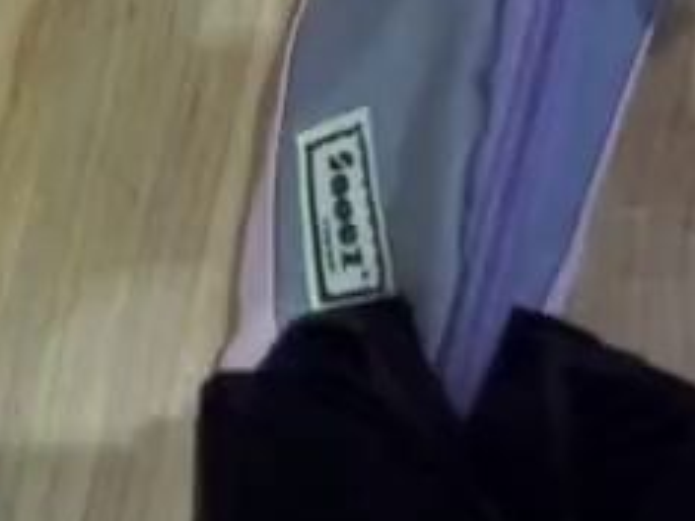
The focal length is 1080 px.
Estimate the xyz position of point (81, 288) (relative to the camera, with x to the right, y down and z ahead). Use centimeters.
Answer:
(-6.6, 0.7, 26.2)

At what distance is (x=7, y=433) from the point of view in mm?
249

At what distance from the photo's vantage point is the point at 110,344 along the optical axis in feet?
0.85

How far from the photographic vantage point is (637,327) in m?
0.28

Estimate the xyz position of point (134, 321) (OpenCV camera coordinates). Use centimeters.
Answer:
(-5.3, 1.5, 26.2)

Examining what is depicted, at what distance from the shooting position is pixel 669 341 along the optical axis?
28.6 cm

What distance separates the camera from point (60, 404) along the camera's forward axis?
25.4 centimetres

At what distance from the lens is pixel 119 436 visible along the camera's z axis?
25.4 cm

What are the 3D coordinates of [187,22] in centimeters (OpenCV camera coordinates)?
(-4.3, -6.4, 28.7)

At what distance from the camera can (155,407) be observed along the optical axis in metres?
0.26

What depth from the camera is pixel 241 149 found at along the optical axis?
0.28 metres

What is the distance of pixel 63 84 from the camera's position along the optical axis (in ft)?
0.90
